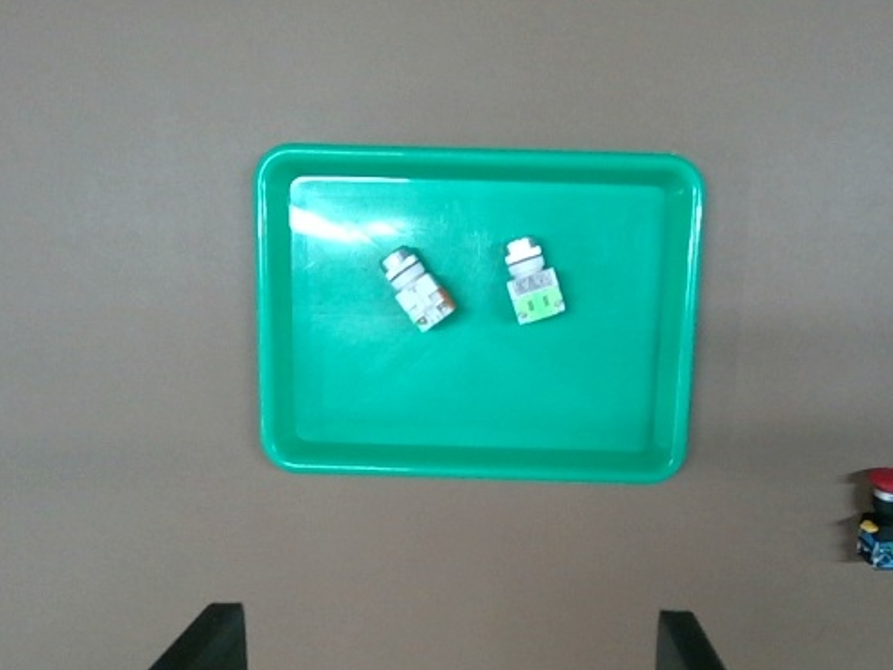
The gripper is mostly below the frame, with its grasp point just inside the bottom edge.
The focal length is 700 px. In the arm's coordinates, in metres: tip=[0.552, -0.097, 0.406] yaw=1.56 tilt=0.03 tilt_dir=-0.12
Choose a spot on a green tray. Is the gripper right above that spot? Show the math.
Green tray: pixel (477, 163)
Going straight down, the gripper lands at: (486, 404)
Gap right in the picture ≈ -0.002 m
Gap up in the picture ≈ 0.186 m
Picture right, in the arm's axes = (cos(yaw), sin(yaw)) = (cos(1.56), sin(1.56)) = (0.011, 1.000)
Picture up, in the arm's axes = (-sin(yaw), cos(yaw)) = (-1.000, 0.011)
Move = gap right × picture right + gap up × picture up = -0.002 × (0.011, 1.000) + 0.186 × (-1.000, 0.011) = (-0.186, 0.000) m
Goal = tip + move = (0.552, -0.097) + (-0.186, 0.000) = (0.366, -0.097) m
Length of the move = √((-0.186)² + 0.000²) = 0.186 m
Lined up (within 0.02 m)? 0.186 ≥ 0.02, so no
